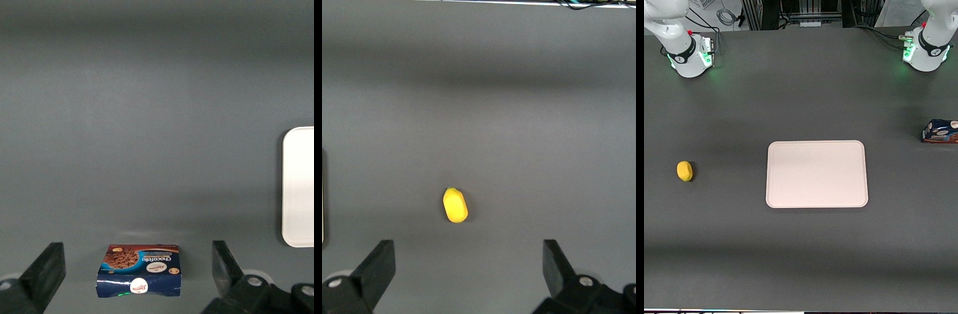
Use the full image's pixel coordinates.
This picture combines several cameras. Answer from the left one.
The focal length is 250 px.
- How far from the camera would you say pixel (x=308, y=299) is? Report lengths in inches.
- It's roughly 3.6 inches from the lens.
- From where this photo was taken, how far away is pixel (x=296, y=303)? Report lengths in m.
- Approximately 0.093 meters.
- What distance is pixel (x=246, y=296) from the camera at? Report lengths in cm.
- Depth: 9.3 centimeters.
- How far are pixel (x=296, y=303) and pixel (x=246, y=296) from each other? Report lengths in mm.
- Looks like 19 millimeters.
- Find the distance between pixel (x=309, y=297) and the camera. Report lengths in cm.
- It's roughly 9.1 centimeters from the lens.
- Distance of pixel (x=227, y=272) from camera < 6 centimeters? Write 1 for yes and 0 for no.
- 0
